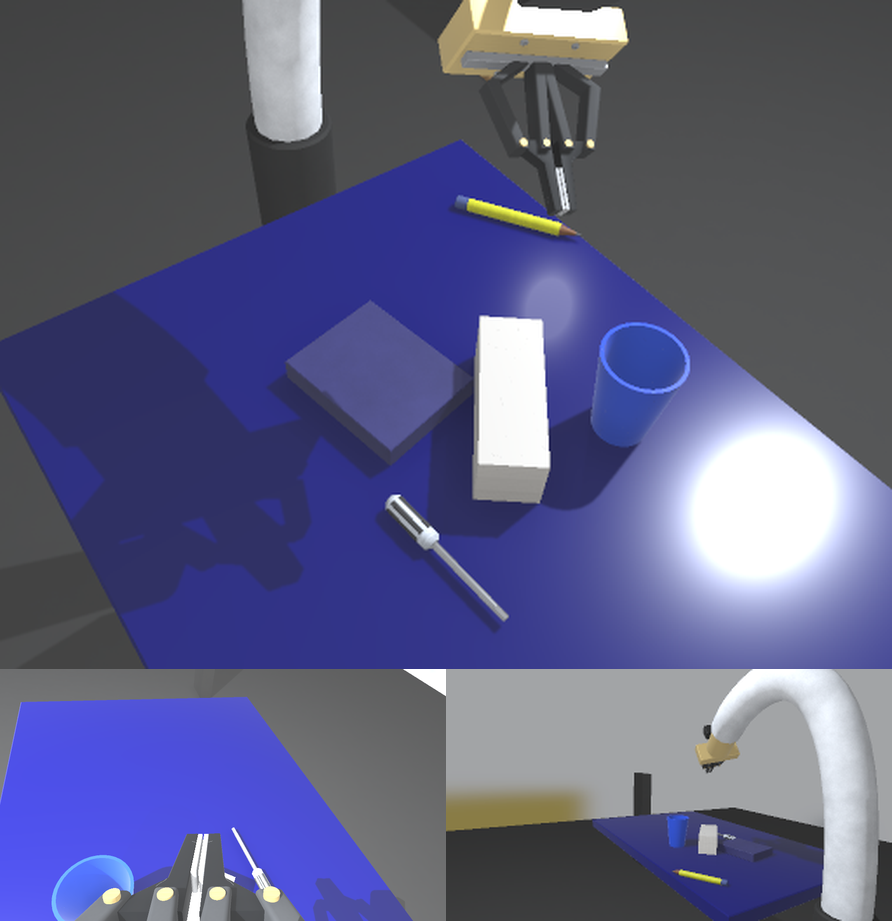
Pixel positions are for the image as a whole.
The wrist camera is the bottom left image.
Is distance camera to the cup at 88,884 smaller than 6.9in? No
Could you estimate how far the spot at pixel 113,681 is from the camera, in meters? Depth: 2.206m.
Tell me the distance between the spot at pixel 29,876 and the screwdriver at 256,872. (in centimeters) I get 27.8cm.
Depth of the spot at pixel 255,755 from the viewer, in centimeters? I'd say 50.6cm.
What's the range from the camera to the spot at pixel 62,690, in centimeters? About 198.3cm.
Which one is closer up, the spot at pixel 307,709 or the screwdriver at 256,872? The screwdriver at 256,872 sits closer.
